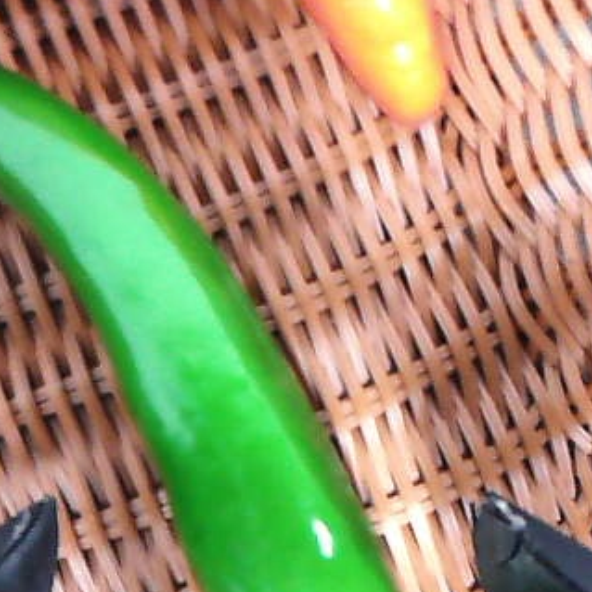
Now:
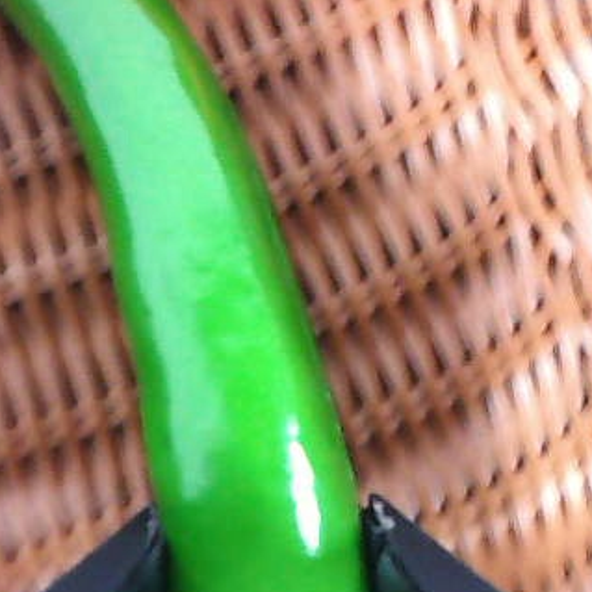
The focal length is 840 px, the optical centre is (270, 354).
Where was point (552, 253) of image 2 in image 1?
[539, 355]
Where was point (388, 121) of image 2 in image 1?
[386, 239]
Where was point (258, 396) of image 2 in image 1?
[276, 501]
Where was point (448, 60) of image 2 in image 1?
[438, 185]
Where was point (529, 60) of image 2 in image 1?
[511, 185]
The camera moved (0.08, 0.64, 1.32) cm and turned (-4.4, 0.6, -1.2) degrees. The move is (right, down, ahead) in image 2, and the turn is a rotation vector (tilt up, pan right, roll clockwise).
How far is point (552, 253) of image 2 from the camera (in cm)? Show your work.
In image 1: (539, 355)
Lens distortion: small
With the camera's turn undone = (539, 355) rotated by (4.4, -0.6, 1.2) degrees = (531, 296)
Disparity in y = 296 − 253 = 43 px
Pixels from centre = 296 − 354 = -58 px
Depth = (focal length × move down − pixels from centre × move ahead) / disparity = (840 × 0.64 − (-58) × 1.32) / 43 = (537.6 − (-76.56)) / 43 = 614.16 / 43 = 14.3 cm
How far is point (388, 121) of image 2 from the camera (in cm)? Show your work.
In image 1: (386, 239)
Lens distortion: small
With the camera's turn undone = (386, 239) rotated by (4.4, -0.6, 1.2) degrees = (382, 175)
Disparity in y = 175 − 121 = 54 px
Pixels from centre = 175 − 354 = -179 px
Depth = (focal length × move down − pixels from centre × move ahead) / disparity = (840 × 0.64 − (-179) × 1.32) / 54 = (537.6 − (-236.28)) / 54 = 773.88 / 54 = 14.3 cm
